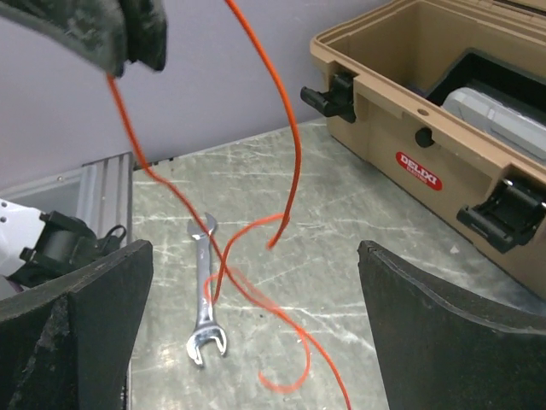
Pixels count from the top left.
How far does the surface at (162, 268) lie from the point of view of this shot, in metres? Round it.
0.53m.

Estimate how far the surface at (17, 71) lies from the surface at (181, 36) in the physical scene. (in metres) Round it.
0.25m.

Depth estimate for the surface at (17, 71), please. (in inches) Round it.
21in.

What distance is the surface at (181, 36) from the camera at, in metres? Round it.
0.56m.

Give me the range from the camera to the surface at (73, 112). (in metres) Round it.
0.61m.

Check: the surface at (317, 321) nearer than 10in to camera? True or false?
False.

